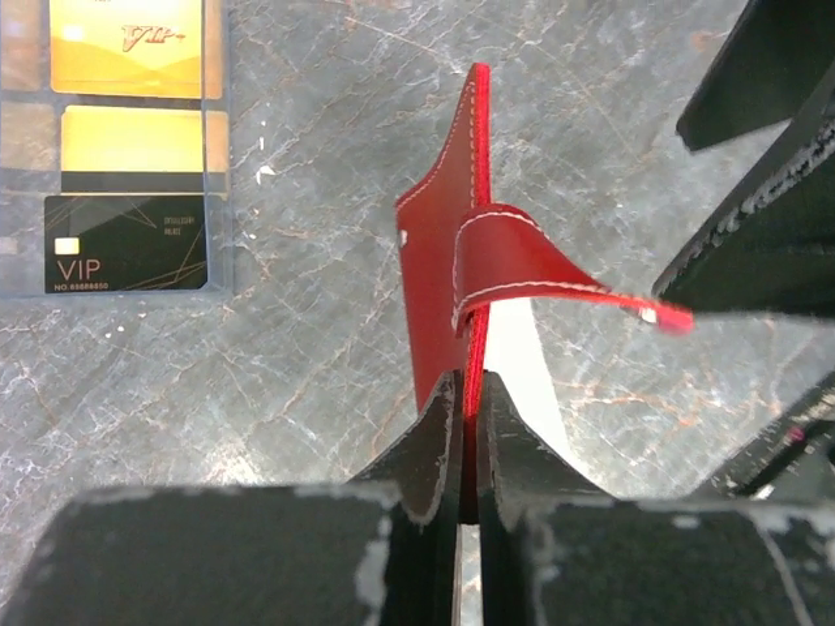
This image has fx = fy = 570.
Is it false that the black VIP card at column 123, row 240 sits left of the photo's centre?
no
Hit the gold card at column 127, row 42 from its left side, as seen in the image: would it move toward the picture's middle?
yes
